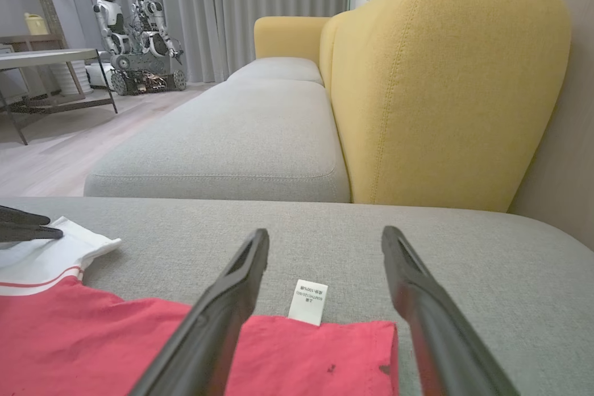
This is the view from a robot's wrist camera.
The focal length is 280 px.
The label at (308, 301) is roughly 2.8 cm across.
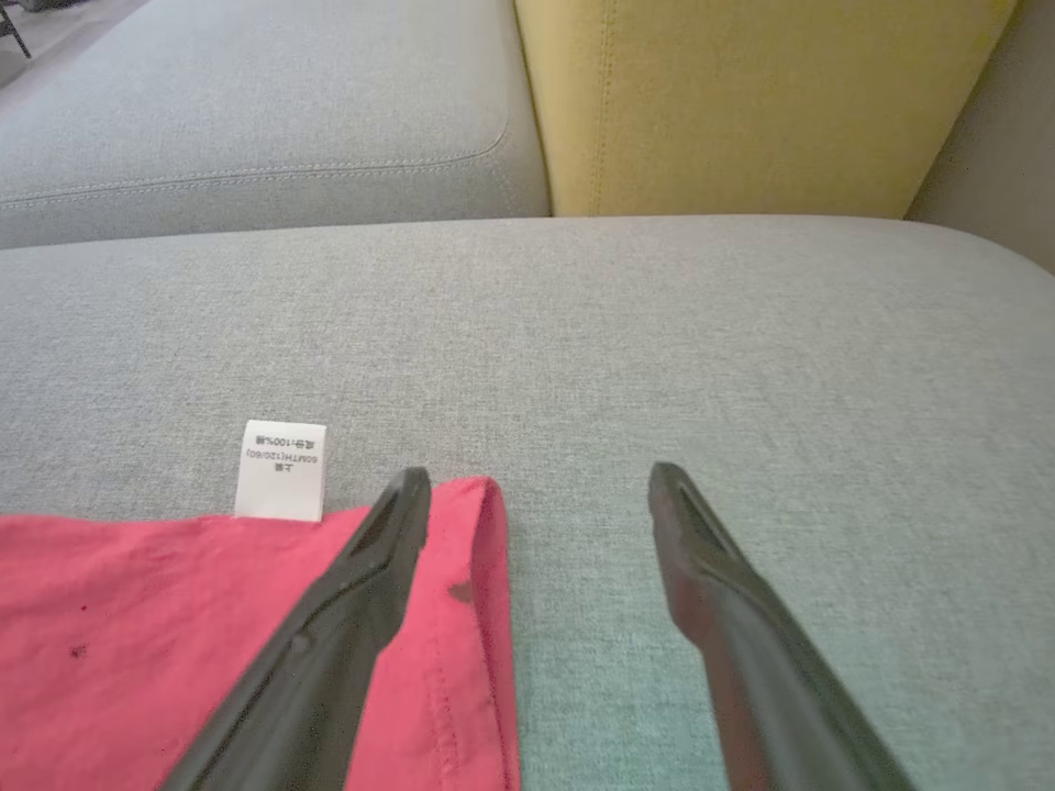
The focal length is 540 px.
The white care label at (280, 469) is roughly 3.1 cm across.
